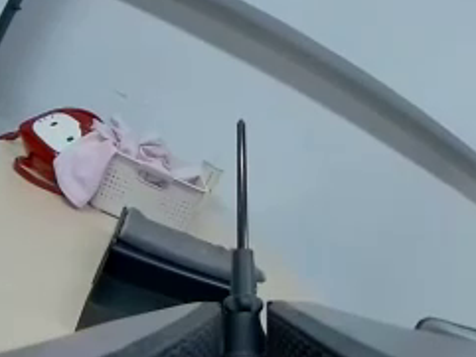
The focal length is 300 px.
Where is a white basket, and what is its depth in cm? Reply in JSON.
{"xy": [131, 184], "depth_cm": 60.7}
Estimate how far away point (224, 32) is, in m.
1.104
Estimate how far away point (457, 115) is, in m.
1.072
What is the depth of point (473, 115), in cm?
108.0
